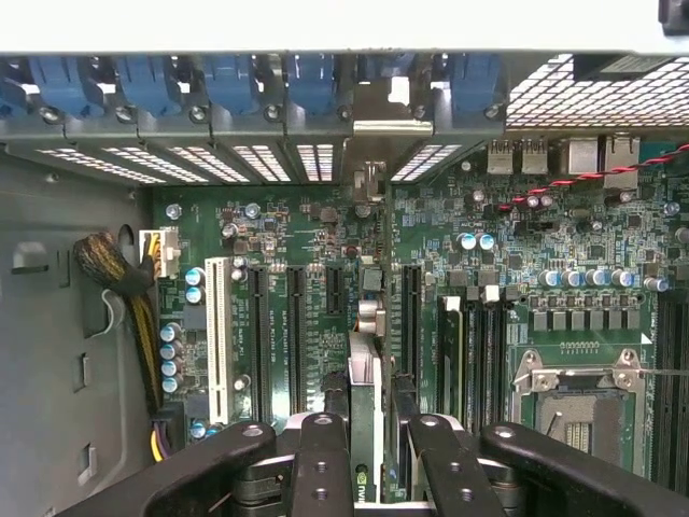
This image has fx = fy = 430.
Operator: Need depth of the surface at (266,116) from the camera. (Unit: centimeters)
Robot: Its depth is about 11.7 cm.
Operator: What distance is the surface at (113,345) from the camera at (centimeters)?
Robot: That's 19.7 cm.
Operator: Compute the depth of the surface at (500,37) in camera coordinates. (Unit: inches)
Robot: 3.0 in or so.
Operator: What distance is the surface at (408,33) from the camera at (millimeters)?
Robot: Its depth is about 77 mm.
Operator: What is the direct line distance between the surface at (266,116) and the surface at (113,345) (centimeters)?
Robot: I get 14.2 cm.
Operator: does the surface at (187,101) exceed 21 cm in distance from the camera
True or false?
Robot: false
